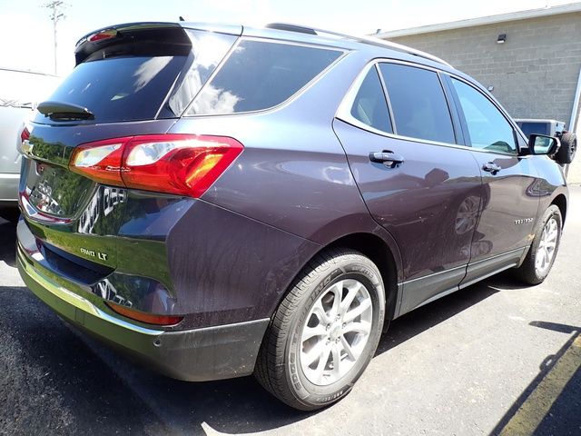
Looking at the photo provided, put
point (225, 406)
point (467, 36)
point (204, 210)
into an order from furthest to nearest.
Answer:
point (467, 36) → point (225, 406) → point (204, 210)

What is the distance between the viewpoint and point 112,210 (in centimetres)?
175

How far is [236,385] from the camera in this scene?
2510 millimetres

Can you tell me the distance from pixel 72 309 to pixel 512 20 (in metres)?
16.0

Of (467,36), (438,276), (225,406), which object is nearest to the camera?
(225,406)

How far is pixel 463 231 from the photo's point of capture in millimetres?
2961

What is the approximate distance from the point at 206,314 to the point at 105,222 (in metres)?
0.53

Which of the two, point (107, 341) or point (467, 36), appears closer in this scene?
point (107, 341)

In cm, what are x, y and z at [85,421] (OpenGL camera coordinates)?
(-95, -94, -212)

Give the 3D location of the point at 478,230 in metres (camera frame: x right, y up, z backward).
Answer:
(1.30, -0.08, -3.14)

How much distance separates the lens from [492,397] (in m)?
2.49

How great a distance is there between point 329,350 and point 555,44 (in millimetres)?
14903

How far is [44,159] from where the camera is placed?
7.15ft

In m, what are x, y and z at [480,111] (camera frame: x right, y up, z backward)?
(1.44, 0.81, -3.46)

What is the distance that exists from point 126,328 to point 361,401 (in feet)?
4.35

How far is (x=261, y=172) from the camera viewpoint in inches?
71.7

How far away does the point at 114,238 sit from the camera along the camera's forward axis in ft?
5.68

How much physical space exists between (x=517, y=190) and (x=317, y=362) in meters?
2.28

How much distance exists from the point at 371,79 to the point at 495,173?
1.33 metres

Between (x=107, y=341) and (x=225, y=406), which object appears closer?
(x=107, y=341)

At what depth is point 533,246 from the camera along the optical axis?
13.4 ft

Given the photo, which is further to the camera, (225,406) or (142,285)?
(225,406)

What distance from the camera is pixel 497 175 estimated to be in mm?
3250
